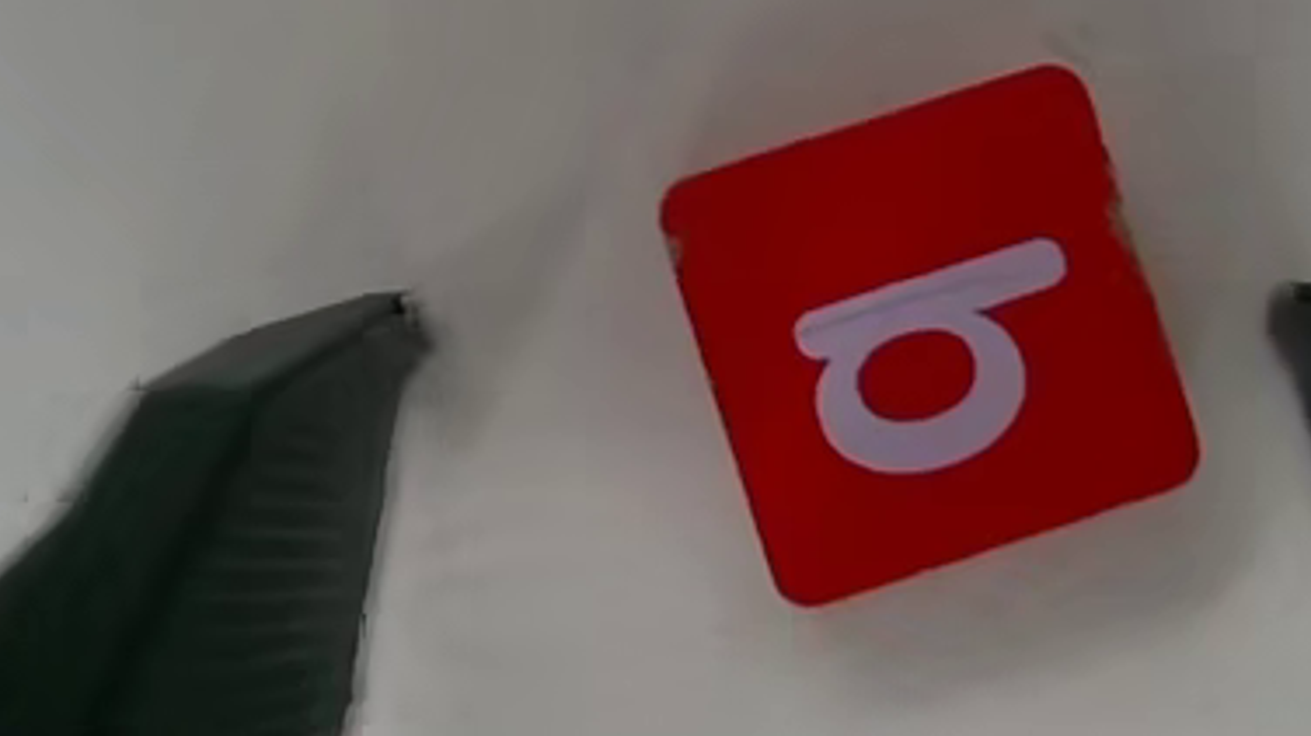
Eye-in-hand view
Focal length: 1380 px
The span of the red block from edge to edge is 2.9 centimeters.
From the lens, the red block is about 9.2 centimeters away.
